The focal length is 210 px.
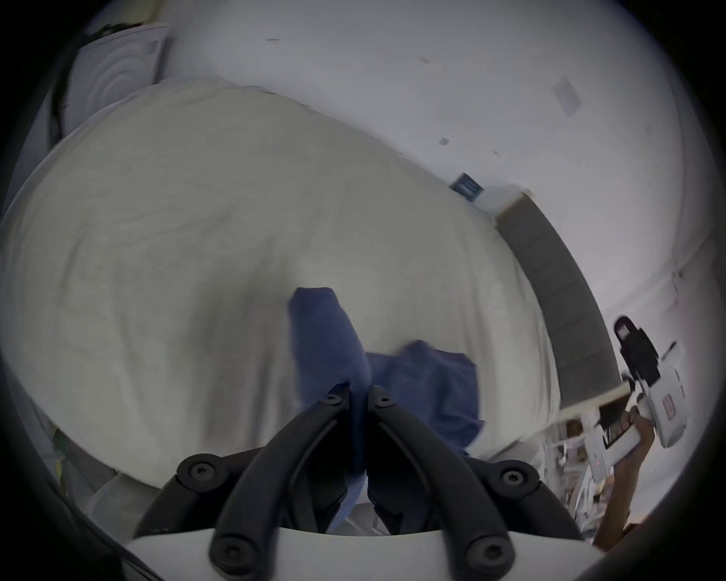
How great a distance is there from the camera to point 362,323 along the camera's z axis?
325 millimetres

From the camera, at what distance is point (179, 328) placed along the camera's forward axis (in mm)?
182

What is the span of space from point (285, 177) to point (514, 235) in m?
1.15

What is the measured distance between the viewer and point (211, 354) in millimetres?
193

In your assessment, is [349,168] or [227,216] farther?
[349,168]

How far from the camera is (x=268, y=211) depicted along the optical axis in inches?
12.60

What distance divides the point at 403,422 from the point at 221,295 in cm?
24.9

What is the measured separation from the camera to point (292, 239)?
1.056ft

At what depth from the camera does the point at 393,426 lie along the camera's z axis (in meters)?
0.07

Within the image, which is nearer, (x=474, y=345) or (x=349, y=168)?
(x=474, y=345)

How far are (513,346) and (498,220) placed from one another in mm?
870

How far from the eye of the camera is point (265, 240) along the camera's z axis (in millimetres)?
294

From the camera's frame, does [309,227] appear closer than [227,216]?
No

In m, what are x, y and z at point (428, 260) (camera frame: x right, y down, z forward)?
(0.161, -0.077, 0.507)

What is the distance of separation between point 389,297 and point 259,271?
220 millimetres

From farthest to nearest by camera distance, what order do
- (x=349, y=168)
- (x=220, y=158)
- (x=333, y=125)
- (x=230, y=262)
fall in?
(x=333, y=125), (x=349, y=168), (x=220, y=158), (x=230, y=262)

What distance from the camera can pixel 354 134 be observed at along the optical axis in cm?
73.2

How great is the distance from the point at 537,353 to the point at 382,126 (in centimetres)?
120.4

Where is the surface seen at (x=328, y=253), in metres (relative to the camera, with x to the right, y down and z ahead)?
(-0.058, -0.063, 0.347)

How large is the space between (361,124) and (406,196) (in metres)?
0.56

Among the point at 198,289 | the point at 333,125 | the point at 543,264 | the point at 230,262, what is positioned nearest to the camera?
the point at 198,289

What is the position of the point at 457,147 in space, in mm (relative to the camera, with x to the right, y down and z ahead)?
(485, -745, 880)

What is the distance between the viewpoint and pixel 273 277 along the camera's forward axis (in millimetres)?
277
